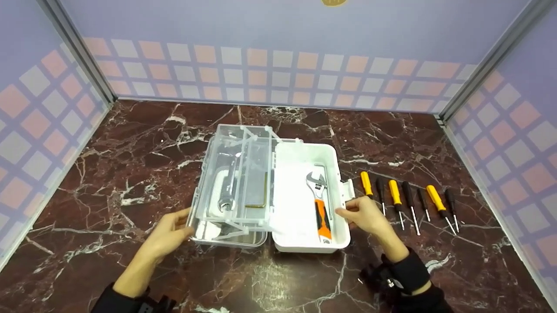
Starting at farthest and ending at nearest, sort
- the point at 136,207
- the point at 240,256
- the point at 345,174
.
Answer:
the point at 345,174 → the point at 136,207 → the point at 240,256

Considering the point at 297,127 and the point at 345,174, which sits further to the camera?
the point at 297,127

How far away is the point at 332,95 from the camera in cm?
80.6

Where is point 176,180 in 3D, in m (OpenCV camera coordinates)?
(-0.269, 0.051, 0.592)

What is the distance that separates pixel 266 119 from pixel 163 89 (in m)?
0.372

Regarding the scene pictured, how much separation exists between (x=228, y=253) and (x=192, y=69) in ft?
1.869

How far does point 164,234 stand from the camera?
0.373 meters

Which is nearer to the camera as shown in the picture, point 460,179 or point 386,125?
point 460,179

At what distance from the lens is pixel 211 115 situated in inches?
29.23

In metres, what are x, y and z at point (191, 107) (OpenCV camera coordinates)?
(-0.296, -0.177, 0.757)

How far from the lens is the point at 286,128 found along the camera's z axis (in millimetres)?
734

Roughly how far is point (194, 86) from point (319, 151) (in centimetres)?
48.6

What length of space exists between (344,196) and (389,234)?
127 mm

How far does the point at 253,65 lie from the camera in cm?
71.9

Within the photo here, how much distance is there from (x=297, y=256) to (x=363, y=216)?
0.169 metres

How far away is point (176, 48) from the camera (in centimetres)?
67.5

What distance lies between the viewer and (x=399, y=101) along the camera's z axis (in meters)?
0.822

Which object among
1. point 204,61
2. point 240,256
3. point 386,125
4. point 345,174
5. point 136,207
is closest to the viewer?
point 240,256

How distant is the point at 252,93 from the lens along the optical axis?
2.617 ft

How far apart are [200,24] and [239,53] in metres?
0.125

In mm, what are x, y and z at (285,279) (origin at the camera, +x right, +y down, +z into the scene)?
(9, 243, 470)

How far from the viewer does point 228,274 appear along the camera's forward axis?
466 mm

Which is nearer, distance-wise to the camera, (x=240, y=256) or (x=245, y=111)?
(x=240, y=256)
